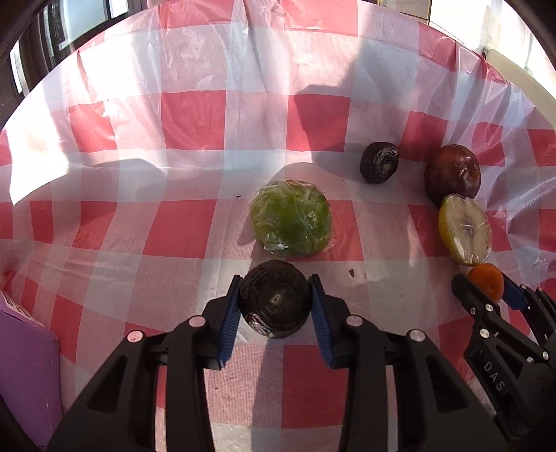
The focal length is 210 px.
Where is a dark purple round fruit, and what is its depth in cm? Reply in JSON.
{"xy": [275, 308], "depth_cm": 9.6}
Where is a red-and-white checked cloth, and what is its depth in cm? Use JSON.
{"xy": [195, 115], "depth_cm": 12.9}
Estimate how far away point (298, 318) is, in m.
0.099
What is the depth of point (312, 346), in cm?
11.0
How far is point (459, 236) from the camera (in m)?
0.116
